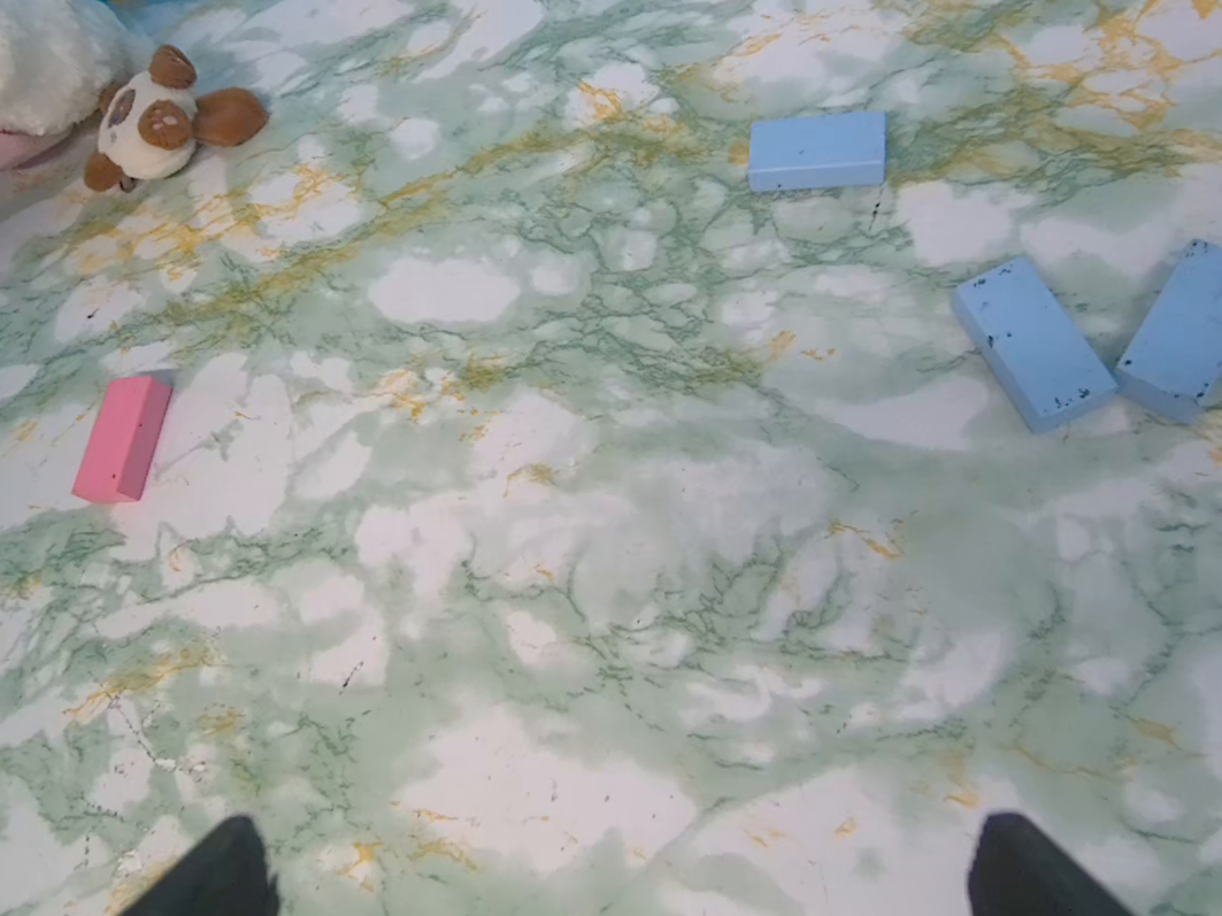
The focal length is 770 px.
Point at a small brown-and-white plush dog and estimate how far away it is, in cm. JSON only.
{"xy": [156, 125], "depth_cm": 45.2}
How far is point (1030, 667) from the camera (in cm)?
26.0
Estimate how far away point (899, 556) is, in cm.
28.4
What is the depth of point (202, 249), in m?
0.448
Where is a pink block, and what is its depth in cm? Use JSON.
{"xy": [125, 431], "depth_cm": 38.7}
